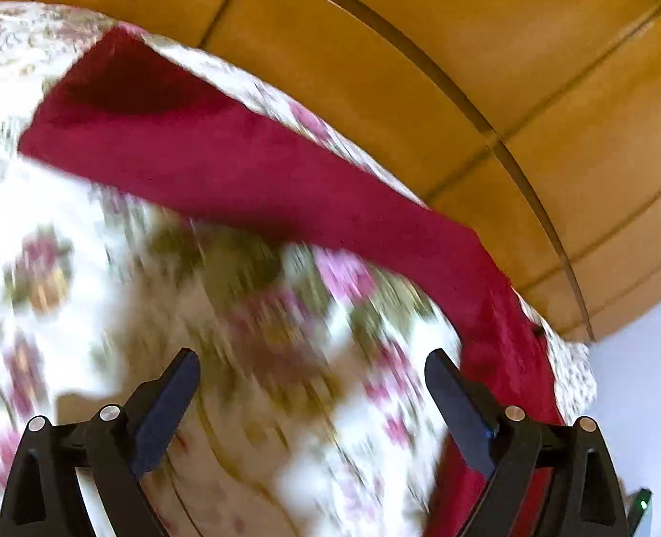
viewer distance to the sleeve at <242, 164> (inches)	6.9
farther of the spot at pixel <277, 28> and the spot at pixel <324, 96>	spot at pixel <324, 96>
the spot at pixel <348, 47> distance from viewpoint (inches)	10.8
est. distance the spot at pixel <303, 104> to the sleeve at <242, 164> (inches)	8.6
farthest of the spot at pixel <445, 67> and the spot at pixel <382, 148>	spot at pixel <382, 148>
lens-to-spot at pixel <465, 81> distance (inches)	11.5
